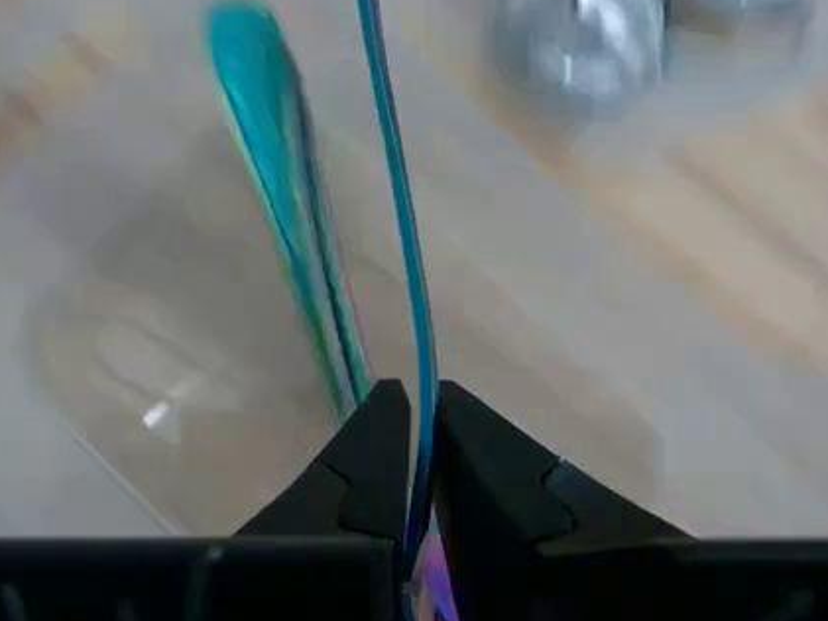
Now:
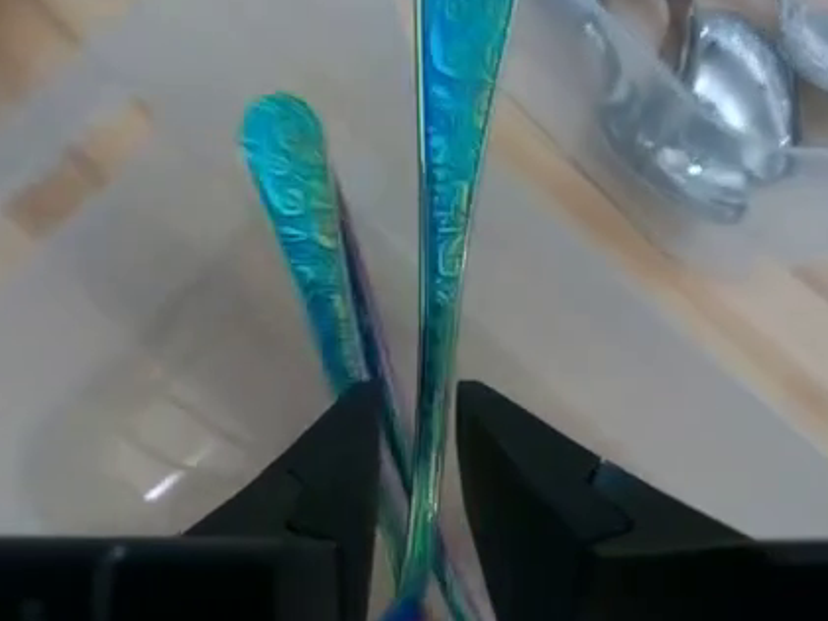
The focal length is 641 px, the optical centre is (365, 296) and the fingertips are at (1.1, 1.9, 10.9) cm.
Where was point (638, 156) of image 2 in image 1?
[531, 66]
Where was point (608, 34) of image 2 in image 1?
out of view
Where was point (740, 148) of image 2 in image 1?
[618, 50]
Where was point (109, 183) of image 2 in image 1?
[50, 122]
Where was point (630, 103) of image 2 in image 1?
[516, 17]
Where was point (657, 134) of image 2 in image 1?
[544, 41]
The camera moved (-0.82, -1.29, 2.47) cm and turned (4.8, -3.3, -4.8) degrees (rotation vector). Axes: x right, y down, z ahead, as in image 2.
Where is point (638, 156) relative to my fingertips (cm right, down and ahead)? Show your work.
In image 1: (531, 66)
Lens distortion: small
Corrected for the turn = (531, 66) rotated by (-4.8, 3.3, 4.8) degrees = (583, 137)
Parallax in x = 583 - 638 = -55 px
Pixels from centre = 583 - 365 = 218 px
Depth = (focal length × move right - pixels from centre × move ahead) / parallax = (641 × (-0.82) - 218 × 2.47) / (-55) = (-525.62 - 538.46) / (-55) = -1064.08 / (-55) = 19.3 cm
Right of the camera = (x - centre x) × depth / focal length = (638 - 365) × 19.3 / 641 = 8.2 cm
Down from the camera = (y - centre y) × depth / focal length = (156 - 296) × 19.3 / 641 = -4.2 cm
From the fingertips = (right, down, depth) - fingertips = (8.2, -4.2, 19.3) - (1.1, 1.9, 10.9) = (7.1, -6.1, 8.4) cm
Between the fingers? no
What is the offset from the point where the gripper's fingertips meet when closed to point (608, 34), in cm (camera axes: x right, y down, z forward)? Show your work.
In image 1: out of view, so can't triangulate
Estimated depth ≈ 19.9 cm
Right of the camera = (x - centre x) × depth / focal length = (608 - 365) × 19.9 / 641 = 7.5 cm
Down from the camera = (y - centre y) × depth / focal length = (34 - 296) × 19.9 / 641 = -8.1 cm
From the fingertips = (right, down, depth) - fingertips = (7.5, -8.1, 19.9) - (1.1, 1.9, 10.9) = (6.4, -10.0, 9.0) cm
Between the fingers? no
